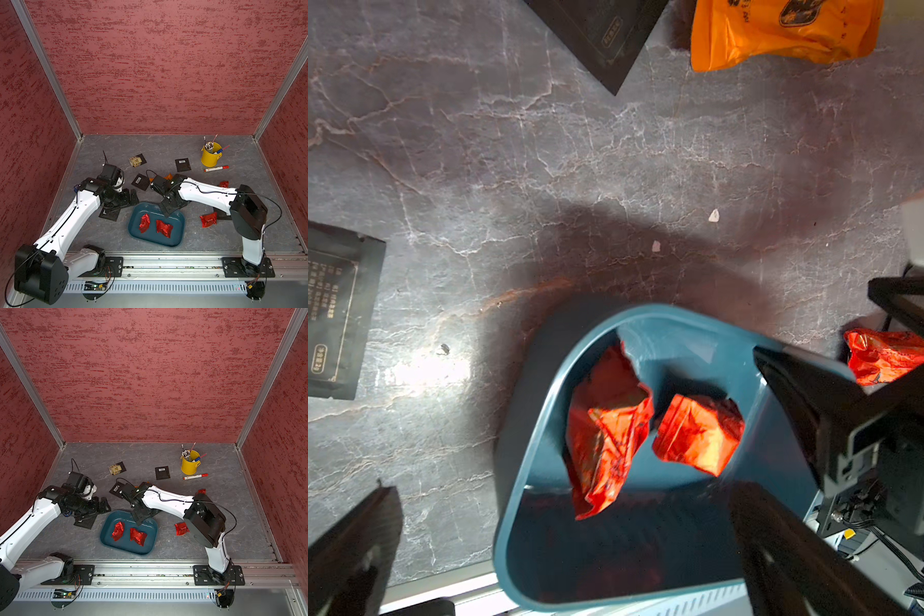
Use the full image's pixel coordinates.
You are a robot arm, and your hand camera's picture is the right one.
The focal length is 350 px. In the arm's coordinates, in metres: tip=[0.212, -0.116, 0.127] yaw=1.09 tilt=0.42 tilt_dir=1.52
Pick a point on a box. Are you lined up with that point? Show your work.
Box: at (520, 452)
Spot straight below the gripper: (489, 340)
Offset right in the picture ≈ 0.001 m
Offset up in the picture ≈ -0.029 m
Picture right, in the arm's axes = (cos(yaw), sin(yaw)) = (cos(1.09), sin(1.09)) = (0.462, 0.887)
Picture up, in the arm's axes = (-sin(yaw), cos(yaw)) = (-0.887, 0.462)
Move = offset right · picture right + offset up · picture up = 0.001 · (0.462, 0.887) + (-0.029) · (-0.887, 0.462) = (0.026, -0.013) m
New position = tip + move = (0.212, -0.116) + (0.026, -0.013) = (0.238, -0.129) m
Distance to move = √(0.026² + (-0.013)²) = 0.029 m
Lined up (within 0.02 m)? 0.029 ≥ 0.02, so no
